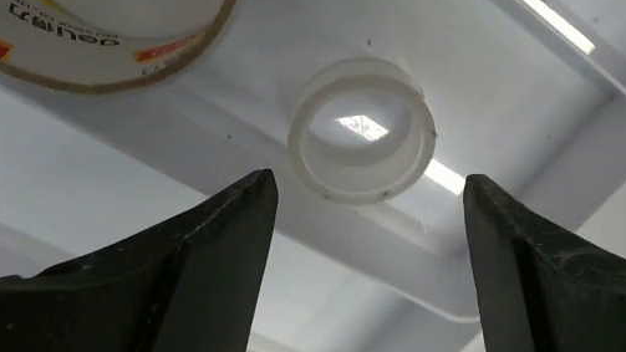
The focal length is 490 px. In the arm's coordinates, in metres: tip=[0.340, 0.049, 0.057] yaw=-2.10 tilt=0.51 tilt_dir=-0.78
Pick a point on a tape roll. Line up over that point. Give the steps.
Tape roll: pixel (84, 37)
Where the gripper would land: (357, 133)
Gap right in the image ≈ -0.086 m
Gap up in the image ≈ 0.042 m
Image right, in the arm's axes = (cos(yaw), sin(yaw)) = (cos(-2.10), sin(-2.10)) = (-0.505, -0.863)
Image up, in the arm's axes = (-sin(yaw), cos(yaw)) = (0.863, -0.505)
Move = gap right × image right + gap up × image up = -0.086 × (-0.505, -0.863) + 0.042 × (0.863, -0.505) = (0.080, 0.053) m
Goal = tip + move = (0.340, 0.049) + (0.080, 0.053) = (0.420, 0.102) m
Distance to move = √(0.080² + 0.053²) = 0.096 m
Lined up to begin with (within 0.02 m)? 0.096 ≥ 0.02, so no
